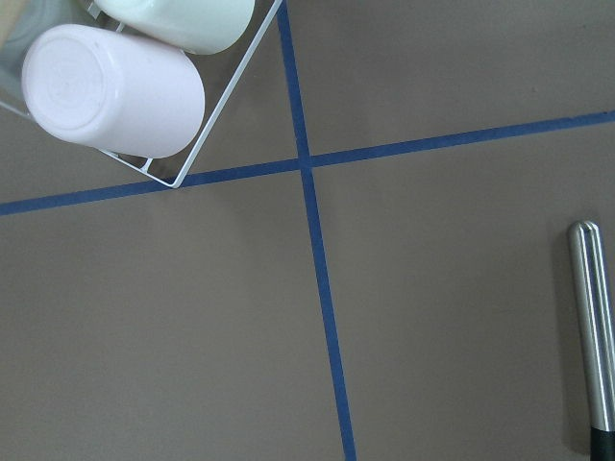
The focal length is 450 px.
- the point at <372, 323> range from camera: 0.382 m
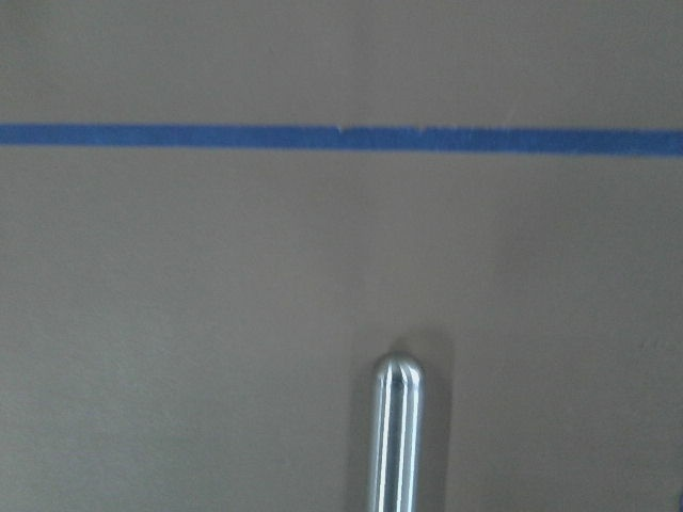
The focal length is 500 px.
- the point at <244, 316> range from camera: 0.240 m
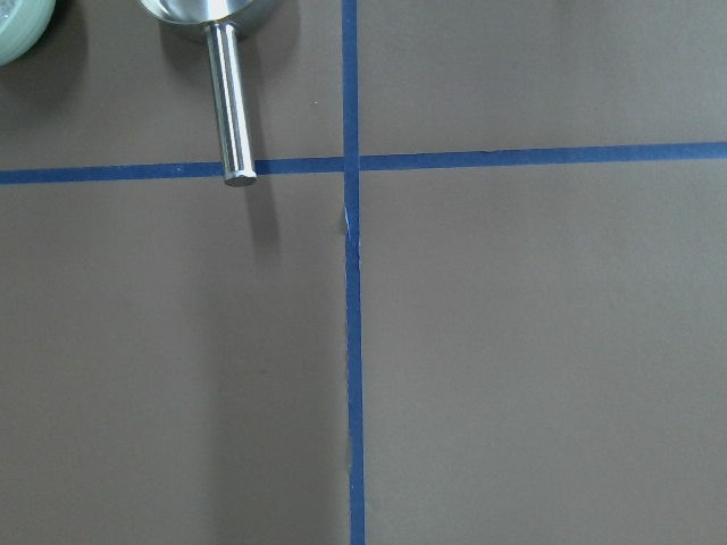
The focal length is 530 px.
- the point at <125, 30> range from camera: 0.360 m
